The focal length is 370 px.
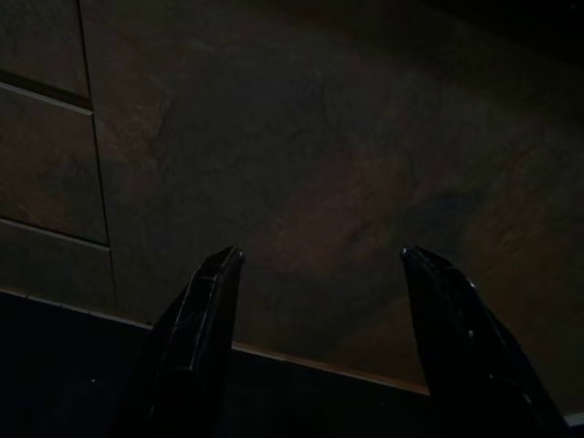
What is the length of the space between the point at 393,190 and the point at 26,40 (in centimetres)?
35.5

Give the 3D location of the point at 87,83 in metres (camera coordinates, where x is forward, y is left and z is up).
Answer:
(0.337, 0.188, 0.116)

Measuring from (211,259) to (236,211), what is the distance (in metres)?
0.341

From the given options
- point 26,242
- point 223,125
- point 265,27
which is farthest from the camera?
point 26,242

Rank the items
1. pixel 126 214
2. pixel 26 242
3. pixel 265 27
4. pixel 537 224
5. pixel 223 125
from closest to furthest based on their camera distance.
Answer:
1. pixel 265 27
2. pixel 223 125
3. pixel 537 224
4. pixel 126 214
5. pixel 26 242

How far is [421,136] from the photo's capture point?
1.103 feet

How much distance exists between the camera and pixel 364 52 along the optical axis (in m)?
0.286

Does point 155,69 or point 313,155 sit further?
point 313,155

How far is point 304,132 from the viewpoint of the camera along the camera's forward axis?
1.138 ft

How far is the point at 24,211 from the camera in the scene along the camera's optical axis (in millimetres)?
498

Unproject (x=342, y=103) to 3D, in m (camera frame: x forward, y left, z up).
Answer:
(0.320, -0.041, 0.093)

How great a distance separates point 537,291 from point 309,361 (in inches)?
18.14

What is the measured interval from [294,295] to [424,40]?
0.398m

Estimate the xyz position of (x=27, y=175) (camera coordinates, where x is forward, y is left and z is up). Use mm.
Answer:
(441, 317, 43)

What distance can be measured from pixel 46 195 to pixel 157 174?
6.69 inches

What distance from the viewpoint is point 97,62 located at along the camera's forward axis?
31.9cm

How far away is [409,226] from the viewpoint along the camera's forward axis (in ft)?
1.403

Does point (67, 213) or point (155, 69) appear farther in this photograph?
point (67, 213)

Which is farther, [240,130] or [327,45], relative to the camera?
[240,130]

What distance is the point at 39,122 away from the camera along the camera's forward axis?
1.239ft

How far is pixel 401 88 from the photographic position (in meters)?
0.303

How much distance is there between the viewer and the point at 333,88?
31.1cm

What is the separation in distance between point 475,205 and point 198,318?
379mm
